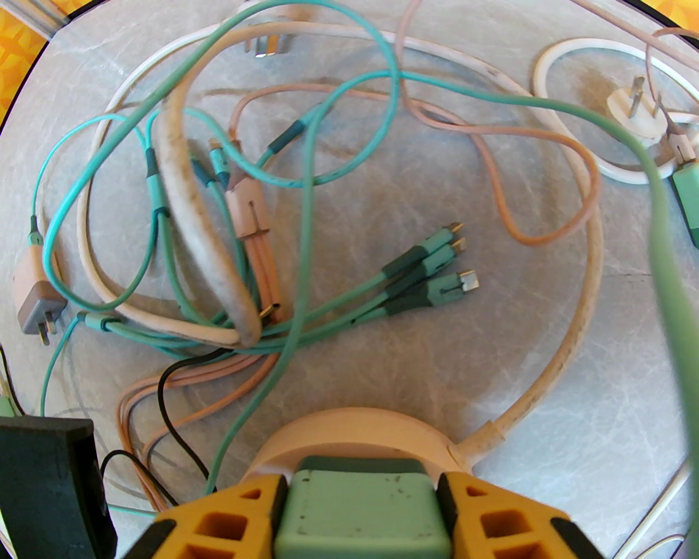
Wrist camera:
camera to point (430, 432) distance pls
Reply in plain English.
In this image, the depth of point (430, 432) is roughly 13.0 cm.
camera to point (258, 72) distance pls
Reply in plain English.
In this image, the depth of point (258, 72) is roughly 16.7 cm.
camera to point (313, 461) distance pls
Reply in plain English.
In this image, the depth of point (313, 461) is roughly 10.1 cm.
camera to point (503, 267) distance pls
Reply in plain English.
In this image, the depth of point (503, 267) is roughly 14.5 cm.
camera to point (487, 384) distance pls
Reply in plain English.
In this image, the depth of point (487, 384) is roughly 14.4 cm.
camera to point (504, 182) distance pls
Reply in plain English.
In this image, the depth of point (504, 182) is roughly 14.6 cm.
